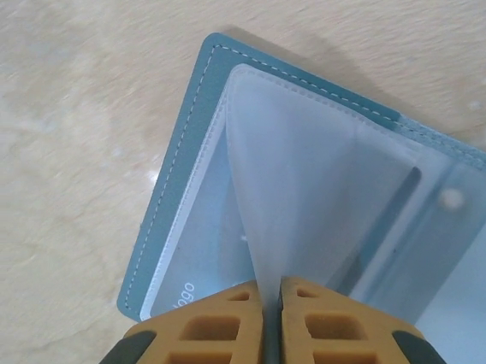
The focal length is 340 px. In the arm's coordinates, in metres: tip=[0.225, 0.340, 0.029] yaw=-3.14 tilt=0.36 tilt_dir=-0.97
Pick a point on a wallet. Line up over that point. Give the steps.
Wallet: pixel (292, 176)
Where the gripper would land: (274, 293)
Gap right in the picture ≈ 0.003 m
Gap up in the picture ≈ 0.032 m
Picture right, in the arm's axes = (cos(yaw), sin(yaw)) = (cos(-3.14), sin(-3.14)) = (-1.000, -0.002)
Picture up, in the arm's axes = (-sin(yaw), cos(yaw)) = (0.002, -1.000)
Move = gap right × picture right + gap up × picture up = 0.003 × (-1.000, -0.002) + 0.032 × (0.002, -1.000) = (-0.003, -0.032) m
Goal = tip + move = (0.225, 0.340) + (-0.003, -0.032) = (0.222, 0.308) m
Distance to move = √((-0.003)² + (-0.032)²) = 0.032 m
Lined up before the move (within 0.02 m)? 0.032 ≥ 0.02, so no
